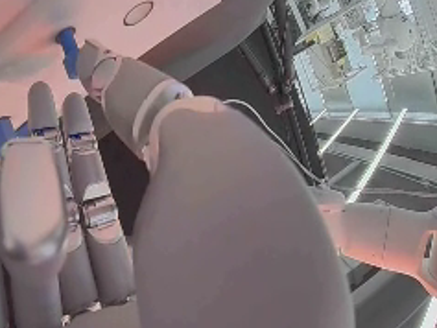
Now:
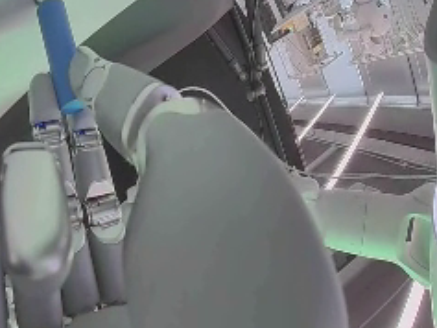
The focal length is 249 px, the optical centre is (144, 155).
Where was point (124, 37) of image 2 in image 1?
[173, 51]
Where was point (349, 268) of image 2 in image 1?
[370, 283]
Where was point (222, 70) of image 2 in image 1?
[252, 83]
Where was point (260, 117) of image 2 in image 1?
[288, 129]
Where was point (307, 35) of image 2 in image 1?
[331, 47]
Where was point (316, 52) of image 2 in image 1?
[340, 65]
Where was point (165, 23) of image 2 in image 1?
[208, 38]
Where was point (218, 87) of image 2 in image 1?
[252, 100]
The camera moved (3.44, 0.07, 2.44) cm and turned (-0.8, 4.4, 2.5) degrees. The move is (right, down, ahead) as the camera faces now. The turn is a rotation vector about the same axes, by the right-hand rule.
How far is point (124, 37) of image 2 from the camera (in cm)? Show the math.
Same point in image 1: (173, 51)
Lens distortion: too large to triangulate
Depth: about 30.2 cm
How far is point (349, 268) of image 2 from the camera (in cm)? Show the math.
Same point in image 1: (370, 283)
Lens distortion: too large to triangulate
Depth: about 274.4 cm
